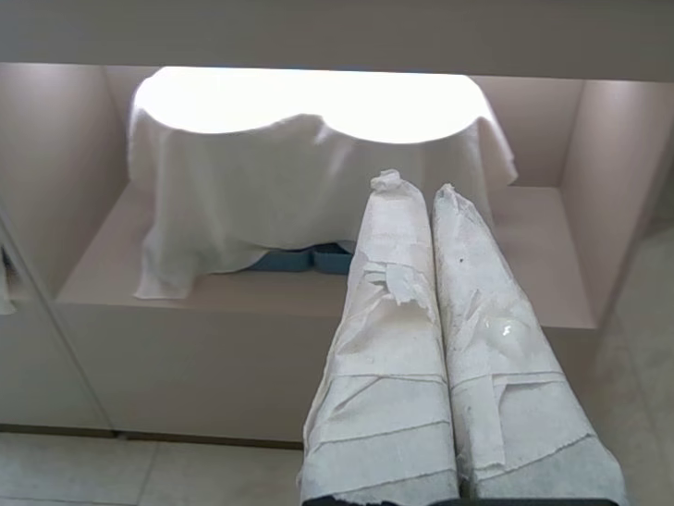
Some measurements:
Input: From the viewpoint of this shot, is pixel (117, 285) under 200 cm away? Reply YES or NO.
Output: YES
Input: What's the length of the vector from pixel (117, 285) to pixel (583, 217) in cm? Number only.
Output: 74.0
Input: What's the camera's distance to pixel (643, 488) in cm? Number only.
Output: 108.4
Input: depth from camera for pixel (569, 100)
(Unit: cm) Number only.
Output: 98.6
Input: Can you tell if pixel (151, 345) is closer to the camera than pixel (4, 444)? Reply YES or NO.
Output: YES
